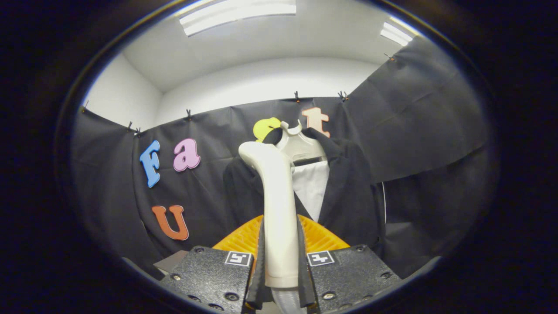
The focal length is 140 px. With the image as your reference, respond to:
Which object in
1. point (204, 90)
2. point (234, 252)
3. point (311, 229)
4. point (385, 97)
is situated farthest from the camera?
point (204, 90)

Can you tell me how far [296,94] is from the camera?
3.161 feet

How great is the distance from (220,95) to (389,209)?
1555 millimetres

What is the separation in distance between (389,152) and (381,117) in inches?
9.98

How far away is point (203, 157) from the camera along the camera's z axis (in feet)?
2.374

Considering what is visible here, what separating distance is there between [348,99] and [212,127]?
1030 millimetres

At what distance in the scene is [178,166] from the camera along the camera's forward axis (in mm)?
677

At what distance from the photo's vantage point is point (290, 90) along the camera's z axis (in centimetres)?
97.9

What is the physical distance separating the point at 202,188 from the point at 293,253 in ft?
2.466

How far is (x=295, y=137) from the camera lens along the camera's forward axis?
0.361m

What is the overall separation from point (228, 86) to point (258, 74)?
0.955ft

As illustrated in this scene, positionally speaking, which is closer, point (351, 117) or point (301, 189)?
point (301, 189)

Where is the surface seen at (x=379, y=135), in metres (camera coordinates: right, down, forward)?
(0.611, -0.172, 0.722)

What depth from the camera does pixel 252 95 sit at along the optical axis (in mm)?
919

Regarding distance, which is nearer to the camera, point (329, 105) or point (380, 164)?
point (380, 164)

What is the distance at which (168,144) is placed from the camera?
0.697 m

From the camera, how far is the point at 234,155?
2.472 feet

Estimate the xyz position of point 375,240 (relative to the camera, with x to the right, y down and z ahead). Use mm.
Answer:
(242, 245, 242)

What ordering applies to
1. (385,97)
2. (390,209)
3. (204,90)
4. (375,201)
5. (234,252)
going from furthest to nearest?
(204,90) > (390,209) > (385,97) > (375,201) > (234,252)

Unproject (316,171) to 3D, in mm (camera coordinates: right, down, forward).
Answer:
(79, 34, 325)

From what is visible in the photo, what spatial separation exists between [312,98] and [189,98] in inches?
40.91

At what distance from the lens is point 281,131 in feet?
1.234

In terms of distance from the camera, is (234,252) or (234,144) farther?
(234,144)
